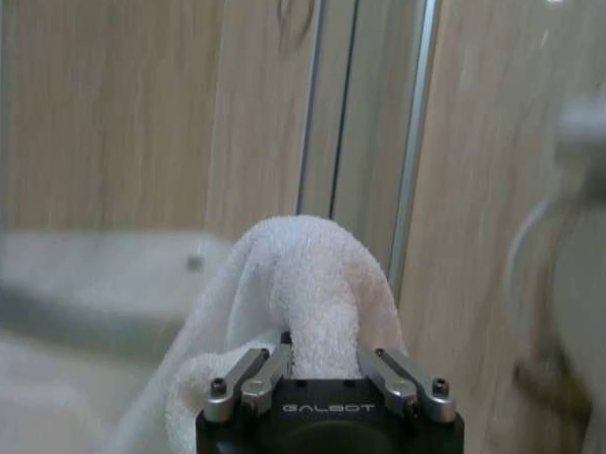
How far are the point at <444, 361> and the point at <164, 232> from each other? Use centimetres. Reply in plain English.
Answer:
Just about 99.3 cm.
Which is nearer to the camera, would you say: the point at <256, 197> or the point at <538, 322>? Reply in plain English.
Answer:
The point at <538, 322> is the nearer one.
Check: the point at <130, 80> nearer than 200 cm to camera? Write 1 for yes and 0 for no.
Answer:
1
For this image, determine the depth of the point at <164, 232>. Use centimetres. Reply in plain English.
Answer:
I'd say 123.2 cm.
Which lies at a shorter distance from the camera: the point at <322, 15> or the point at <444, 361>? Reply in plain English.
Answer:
The point at <444, 361> is in front.
